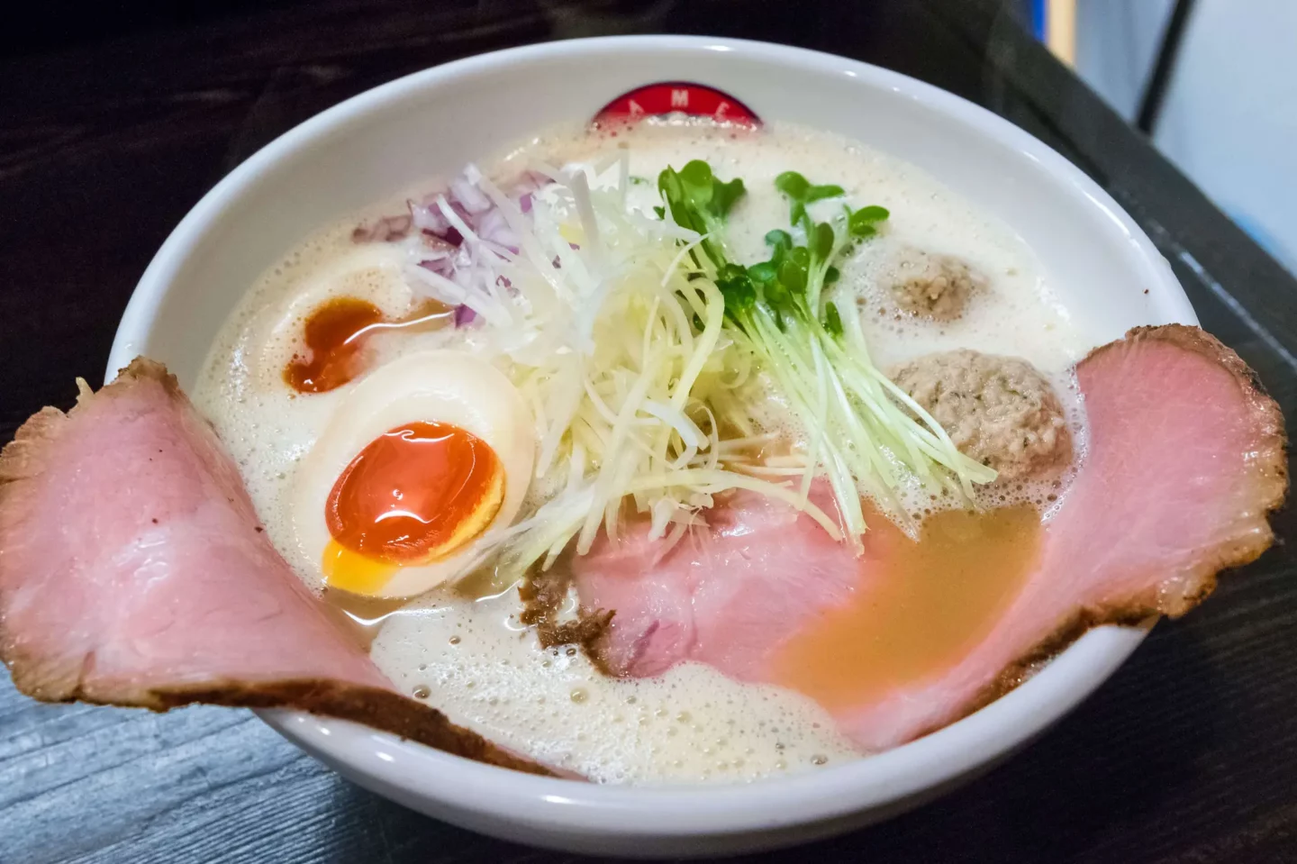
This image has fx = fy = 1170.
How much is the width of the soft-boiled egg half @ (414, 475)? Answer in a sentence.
The soft-boiled egg half @ (414, 475) is approximately 36 millimetres in width.
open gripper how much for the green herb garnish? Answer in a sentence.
The physical width of the green herb garnish comes out to 40 millimetres.
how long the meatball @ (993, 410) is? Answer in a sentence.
The real-world length of the meatball @ (993, 410) comes to approximately 36 millimetres.
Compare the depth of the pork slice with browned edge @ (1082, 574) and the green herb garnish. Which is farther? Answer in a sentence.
Seen from the camera, of the pork slice with browned edge @ (1082, 574) and the green herb garnish the further one is the green herb garnish.
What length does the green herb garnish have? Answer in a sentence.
Measured end to end, the green herb garnish is approximately 83 millimetres.
